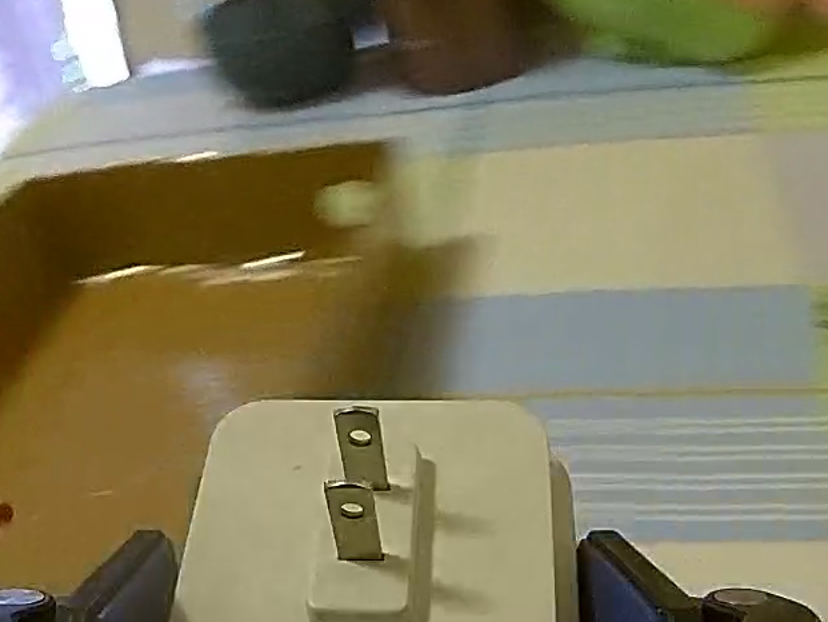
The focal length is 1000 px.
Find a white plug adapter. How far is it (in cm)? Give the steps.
Location: (375, 613)
Endpoints: (175, 602), (575, 602)
Apparent span = 575 - 175 = 400 px
Actual span ≈ 5.0 cm
Distance from the camera = focal length · actual span / apparent span = 1000 · 5.0 / 400 = 12.5 cm
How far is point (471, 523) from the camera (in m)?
0.13
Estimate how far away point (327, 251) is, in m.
0.50
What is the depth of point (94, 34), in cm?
169.0
